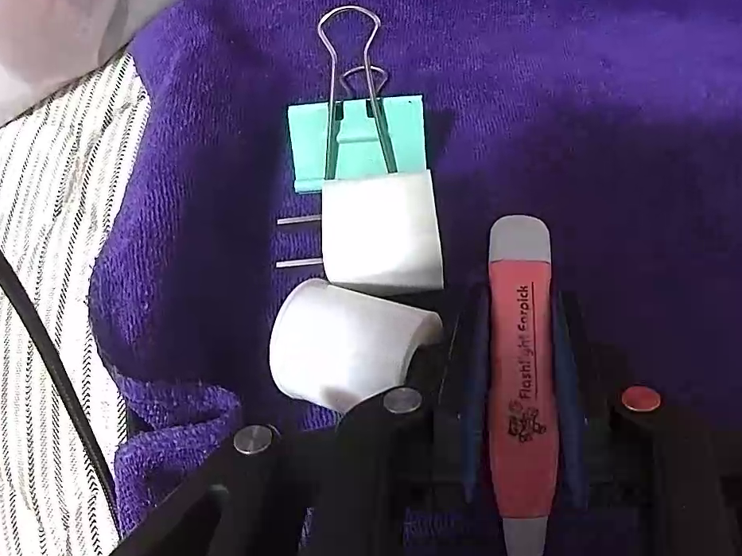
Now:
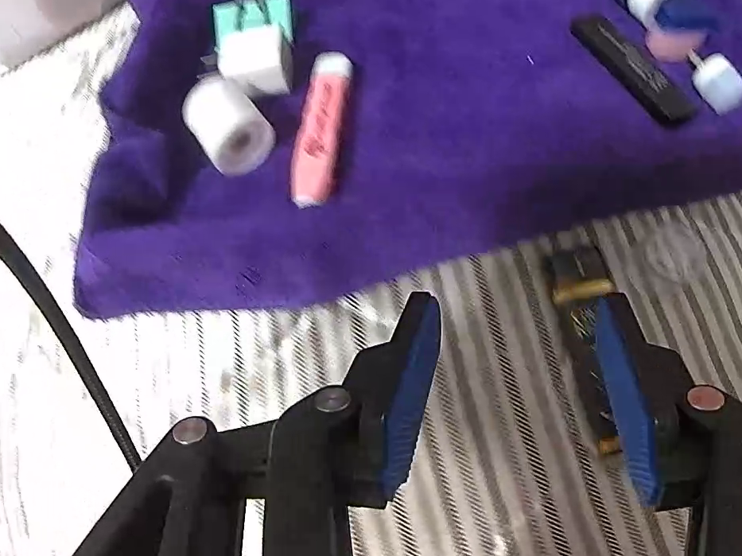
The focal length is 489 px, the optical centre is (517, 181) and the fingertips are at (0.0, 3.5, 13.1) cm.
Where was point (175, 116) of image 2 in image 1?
[250, 359]
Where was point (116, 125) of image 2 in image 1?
[141, 399]
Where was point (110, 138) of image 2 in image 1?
[134, 422]
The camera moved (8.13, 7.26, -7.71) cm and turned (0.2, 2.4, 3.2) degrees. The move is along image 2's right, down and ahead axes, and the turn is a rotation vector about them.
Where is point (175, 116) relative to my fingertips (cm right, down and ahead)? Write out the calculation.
Same point in image 1: (250, 359)
Lens distortion: too large to triangulate
Estimated depth: about 18.2 cm
Right of the camera: about -15.6 cm
Down from the camera: about -3.0 cm
Offset = (right, down, depth) - fingertips = (-15.6, -3.0, 18.2) - (0.0, 3.5, 13.1) = (-15.6, -6.5, 5.1) cm
Between the fingers? no
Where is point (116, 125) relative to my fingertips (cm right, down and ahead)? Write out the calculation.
Same point in image 1: (141, 399)
Lens distortion: too large to triangulate
Estimated depth: about 14.8 cm
Right of the camera: about -16.3 cm
Down from the camera: about -2.3 cm
Offset = (right, down, depth) - fingertips = (-16.3, -2.3, 14.8) - (0.0, 3.5, 13.1) = (-16.3, -5.8, 1.7) cm
Between the fingers? no
